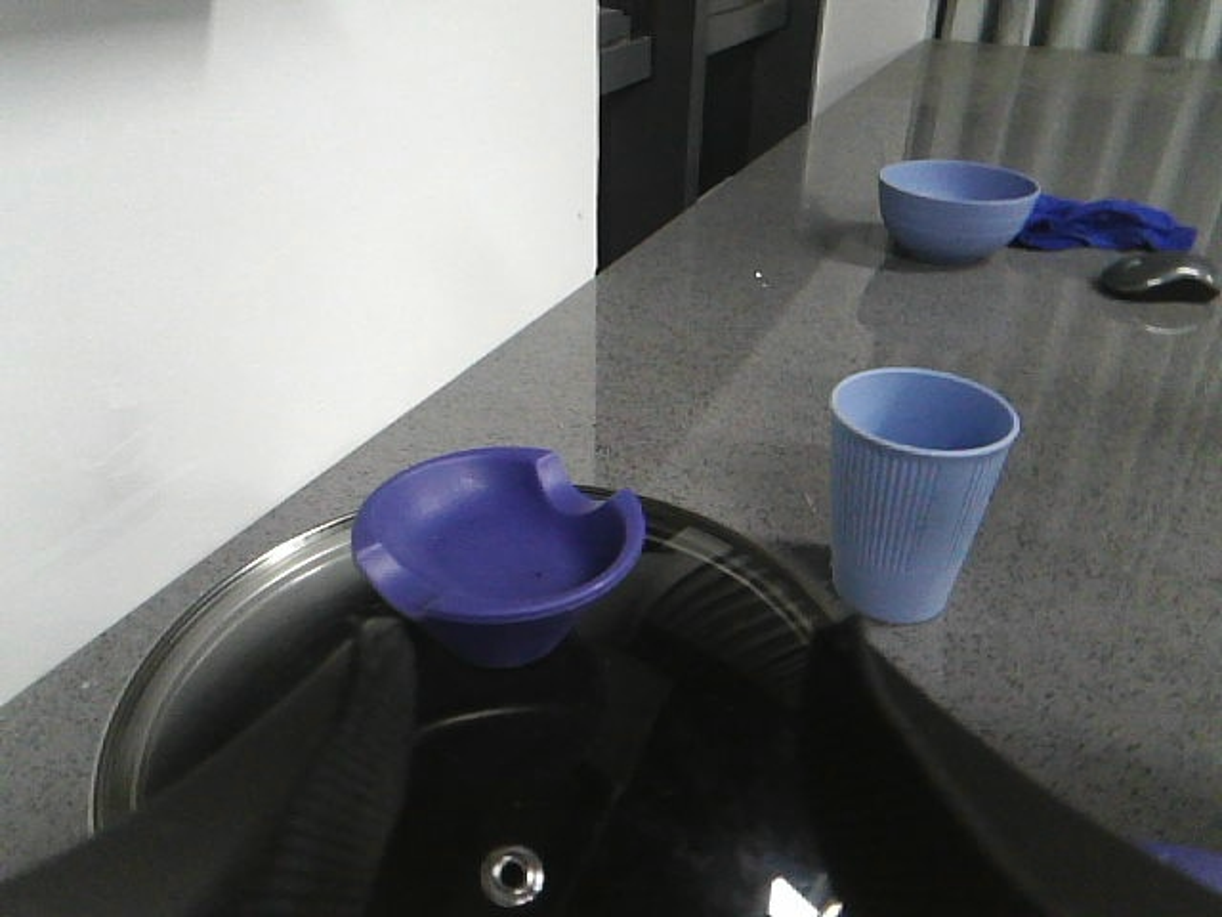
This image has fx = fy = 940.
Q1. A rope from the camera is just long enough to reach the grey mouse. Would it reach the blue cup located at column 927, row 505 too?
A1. yes

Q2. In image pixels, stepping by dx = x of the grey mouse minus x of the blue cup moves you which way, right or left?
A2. right

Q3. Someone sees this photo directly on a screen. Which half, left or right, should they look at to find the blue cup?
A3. right

